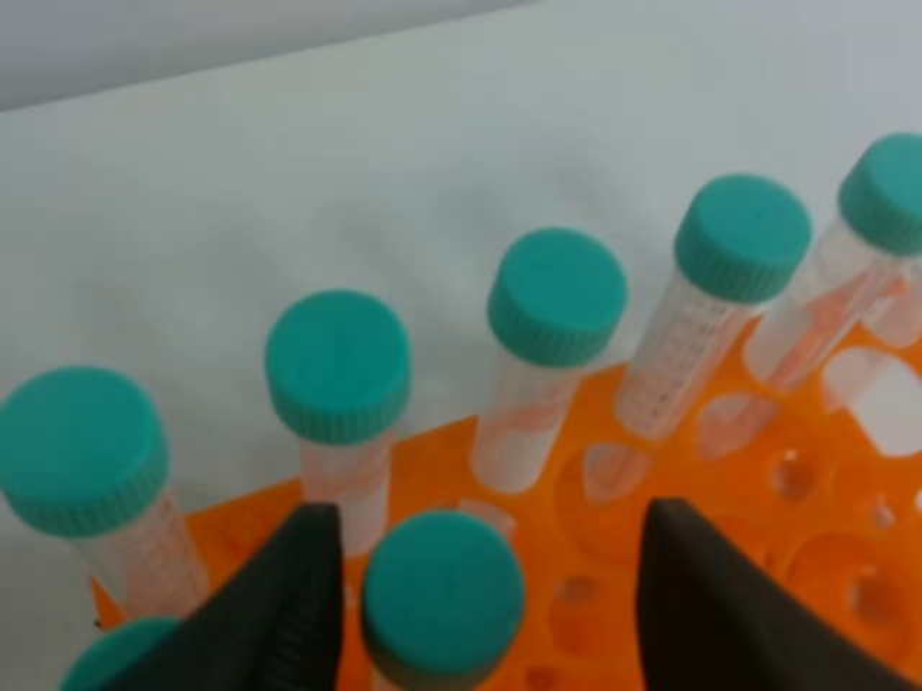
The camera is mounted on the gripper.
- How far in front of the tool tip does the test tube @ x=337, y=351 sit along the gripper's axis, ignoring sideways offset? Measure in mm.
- 15 mm.
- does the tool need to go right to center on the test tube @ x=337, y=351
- No.
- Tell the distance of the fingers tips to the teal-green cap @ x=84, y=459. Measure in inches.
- 2.2 in.
